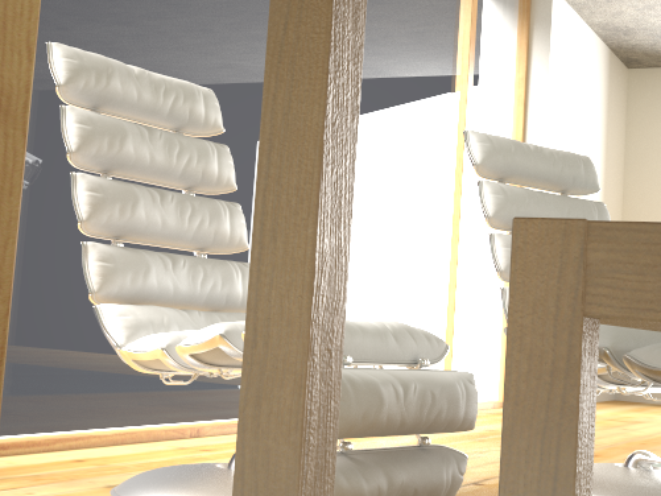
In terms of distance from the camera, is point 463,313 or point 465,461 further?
point 463,313

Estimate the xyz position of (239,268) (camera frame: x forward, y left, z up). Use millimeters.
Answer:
(2817, 219, -49)

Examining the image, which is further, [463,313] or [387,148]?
[463,313]

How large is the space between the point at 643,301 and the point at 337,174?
0.30 meters

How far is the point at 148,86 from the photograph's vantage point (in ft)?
9.09

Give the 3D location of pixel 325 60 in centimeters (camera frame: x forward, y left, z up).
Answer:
(83, 0, 13)

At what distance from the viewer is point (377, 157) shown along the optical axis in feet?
16.4

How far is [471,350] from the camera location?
616 cm

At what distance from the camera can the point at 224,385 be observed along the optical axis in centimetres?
391

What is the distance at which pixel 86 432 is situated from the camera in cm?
325

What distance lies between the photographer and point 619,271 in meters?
0.60

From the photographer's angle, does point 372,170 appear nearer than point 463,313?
Yes

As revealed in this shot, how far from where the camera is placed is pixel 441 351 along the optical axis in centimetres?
253

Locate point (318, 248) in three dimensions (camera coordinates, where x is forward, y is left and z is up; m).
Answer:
(0.82, 0.01, 0.00)

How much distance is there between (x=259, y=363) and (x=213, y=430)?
3.05 m

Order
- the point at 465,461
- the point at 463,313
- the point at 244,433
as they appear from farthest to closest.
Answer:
the point at 463,313, the point at 465,461, the point at 244,433

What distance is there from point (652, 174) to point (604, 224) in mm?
8288

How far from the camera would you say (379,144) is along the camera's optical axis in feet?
16.4

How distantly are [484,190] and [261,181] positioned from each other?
2.50 meters

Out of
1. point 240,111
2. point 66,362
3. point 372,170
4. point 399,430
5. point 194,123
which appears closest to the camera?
point 399,430

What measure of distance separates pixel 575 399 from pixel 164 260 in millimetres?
2058

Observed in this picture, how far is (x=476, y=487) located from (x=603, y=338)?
42.5 inches

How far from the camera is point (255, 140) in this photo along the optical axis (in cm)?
404
